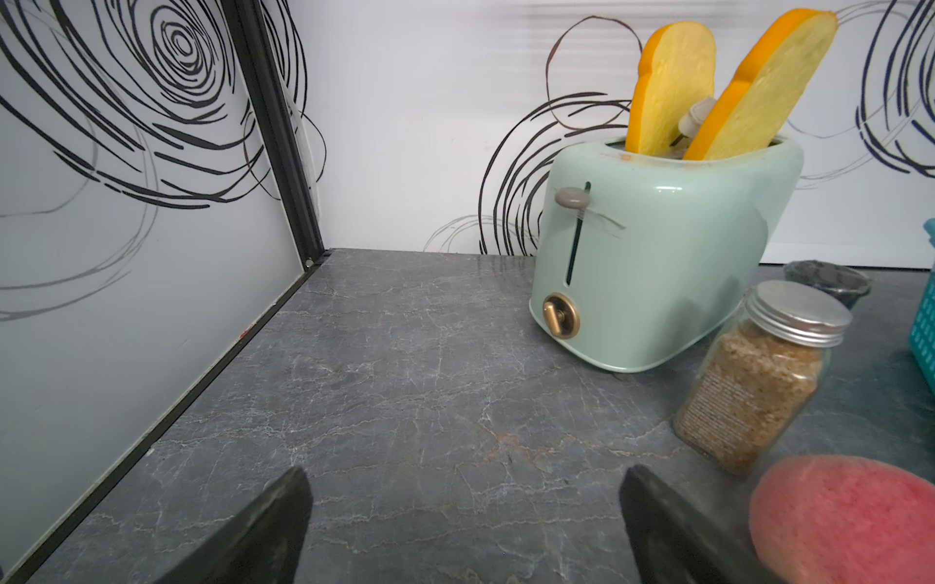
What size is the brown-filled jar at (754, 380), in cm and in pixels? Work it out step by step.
True size: about 11.7 cm
Endpoints: (706, 453), (816, 289)
Size in the image = sqrt((816 - 706)^2 + (453 - 289)^2) = 197 px
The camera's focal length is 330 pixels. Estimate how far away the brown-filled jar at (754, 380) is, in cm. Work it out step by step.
Distance from the camera = focal length * true size / size in the image = 330 * 11.7 / 197 = 19.6 cm
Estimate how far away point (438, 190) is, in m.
0.50
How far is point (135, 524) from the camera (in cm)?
20.3
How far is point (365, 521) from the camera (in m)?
0.20
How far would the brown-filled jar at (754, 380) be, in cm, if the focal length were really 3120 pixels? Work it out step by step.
Distance from the camera = focal length * true size / size in the image = 3120 * 11.7 / 197 = 185.3 cm
